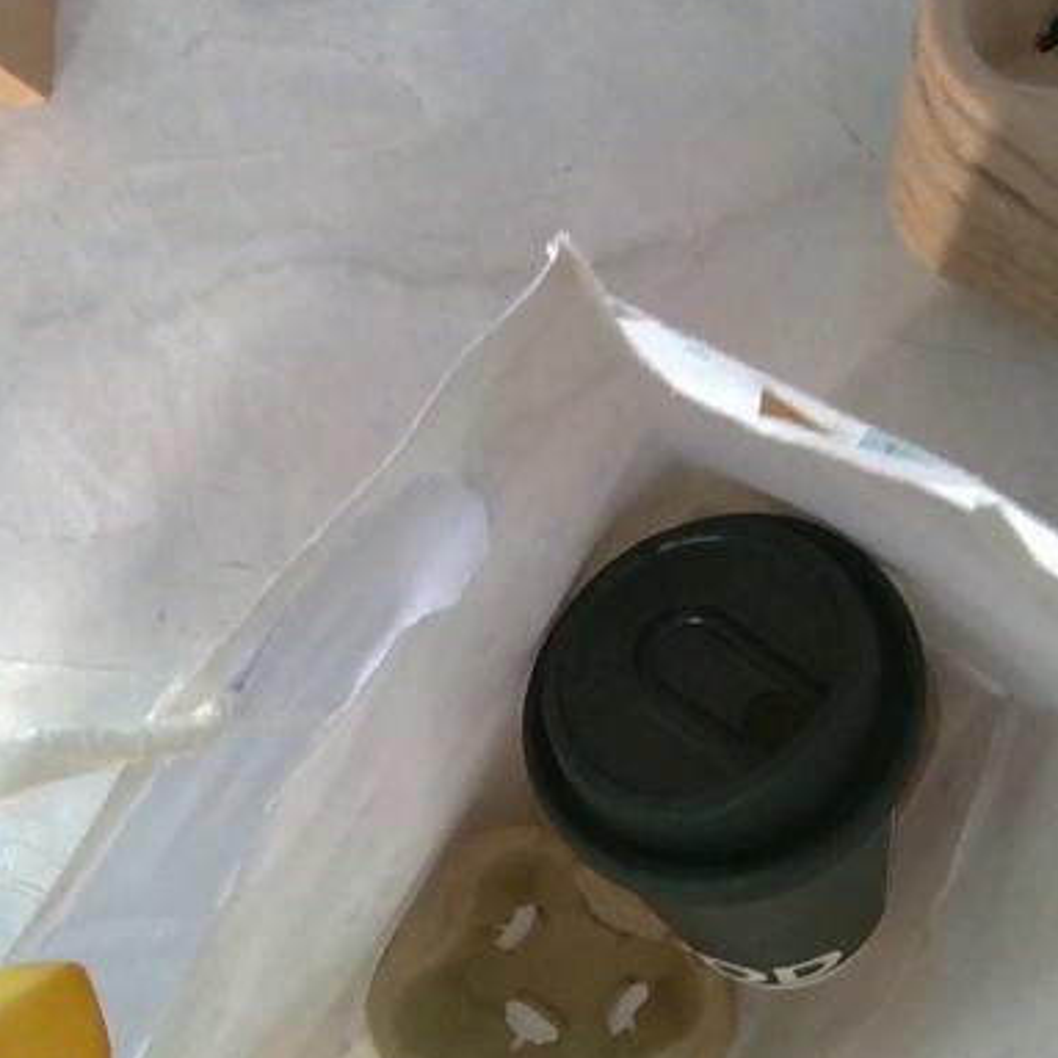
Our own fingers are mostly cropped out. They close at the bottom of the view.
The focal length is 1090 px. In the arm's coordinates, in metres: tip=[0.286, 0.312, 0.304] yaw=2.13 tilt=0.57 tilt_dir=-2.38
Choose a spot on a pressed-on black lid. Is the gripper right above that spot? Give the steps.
Pressed-on black lid: pixel (727, 694)
Spot straight below the gripper: (719, 844)
Offset right in the image: about 0.002 m
Offset up in the image: about 0.029 m
Image right, in the arm's axes = (cos(yaw), sin(yaw)) = (cos(2.13), sin(2.13)) = (-0.531, 0.848)
Image up, in the arm's axes = (-sin(yaw), cos(yaw)) = (-0.848, -0.531)
Move = offset right * image right + offset up * image up = 0.002 * (-0.531, 0.848) + 0.029 * (-0.848, -0.531) = (-0.026, -0.014) m
Goal = tip + move = (0.286, 0.312) + (-0.026, -0.014) = (0.260, 0.298) m
Length of the move = sqrt((-0.026)^2 + (-0.014)^2) = 0.030 m
Lined up (within 0.02 m)? 0.030 >= 0.02, so no
